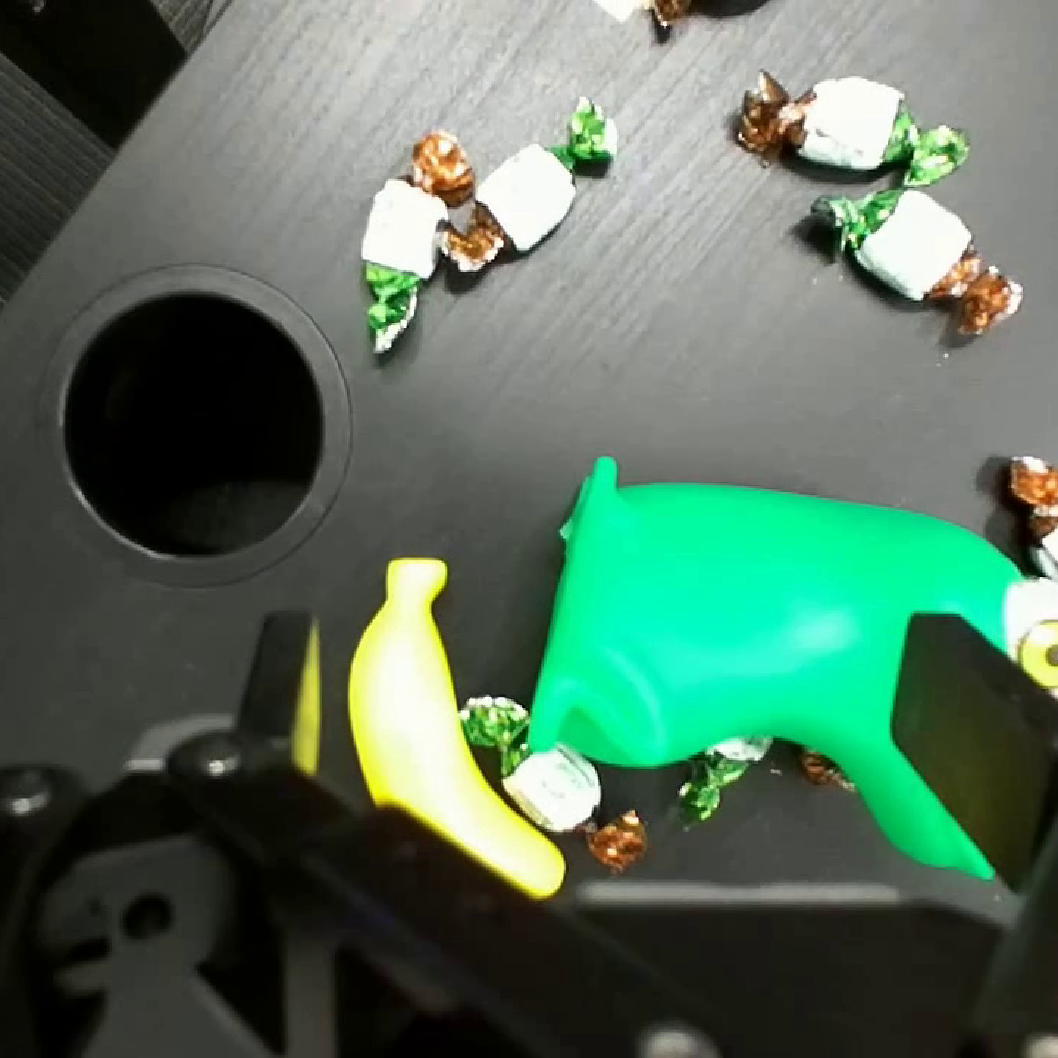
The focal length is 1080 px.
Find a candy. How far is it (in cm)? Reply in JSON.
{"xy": [847, 127], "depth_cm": 28.0}
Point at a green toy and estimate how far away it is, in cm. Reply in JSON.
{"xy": [742, 592], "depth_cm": 24.3}
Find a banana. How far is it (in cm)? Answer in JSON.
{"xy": [403, 707], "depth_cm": 28.5}
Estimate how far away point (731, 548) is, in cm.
24.6
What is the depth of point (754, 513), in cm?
25.2
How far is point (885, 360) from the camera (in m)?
0.29
